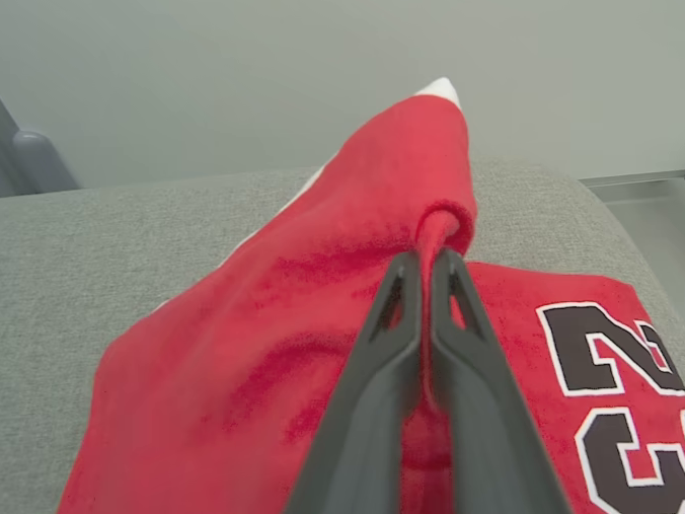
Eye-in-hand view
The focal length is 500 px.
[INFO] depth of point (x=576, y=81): 24.8 inches.
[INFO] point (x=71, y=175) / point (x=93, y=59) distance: 7.0 inches.
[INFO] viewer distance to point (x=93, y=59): 22.3 inches.
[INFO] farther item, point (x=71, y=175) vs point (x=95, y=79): Point (x=71, y=175).
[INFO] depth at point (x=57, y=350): 10.8 inches.
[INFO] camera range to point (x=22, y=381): 10.4 inches.
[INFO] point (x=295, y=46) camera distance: 22.5 inches.
